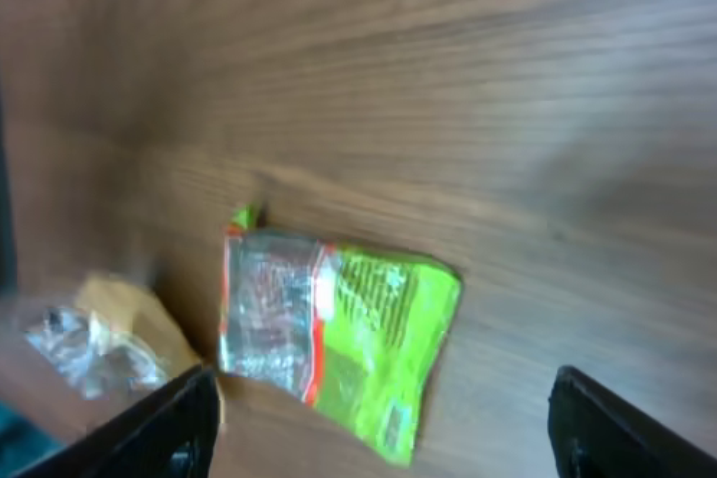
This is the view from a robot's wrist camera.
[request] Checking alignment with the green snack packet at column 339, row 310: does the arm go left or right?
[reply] left
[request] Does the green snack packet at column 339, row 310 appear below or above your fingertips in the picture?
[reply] Above
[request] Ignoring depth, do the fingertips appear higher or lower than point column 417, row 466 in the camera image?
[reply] Higher
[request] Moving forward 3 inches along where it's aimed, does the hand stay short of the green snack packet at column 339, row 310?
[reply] Yep
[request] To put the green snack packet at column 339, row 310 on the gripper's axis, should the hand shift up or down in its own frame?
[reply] Down
